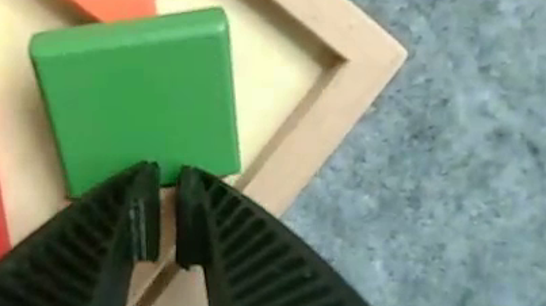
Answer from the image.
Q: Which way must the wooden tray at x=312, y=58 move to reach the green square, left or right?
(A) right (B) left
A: B
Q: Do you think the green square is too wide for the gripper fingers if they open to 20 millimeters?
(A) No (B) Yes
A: B
